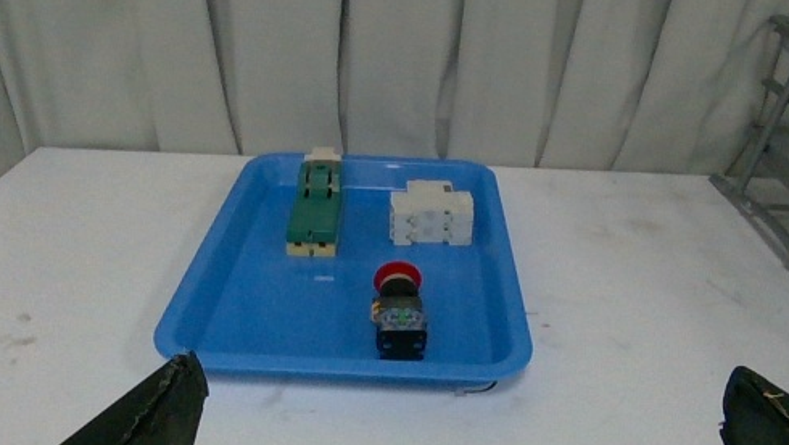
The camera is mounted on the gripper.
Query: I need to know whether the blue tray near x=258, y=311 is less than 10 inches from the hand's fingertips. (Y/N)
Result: N.
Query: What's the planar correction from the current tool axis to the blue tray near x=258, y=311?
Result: Left 4.7 inches and down 9.8 inches.
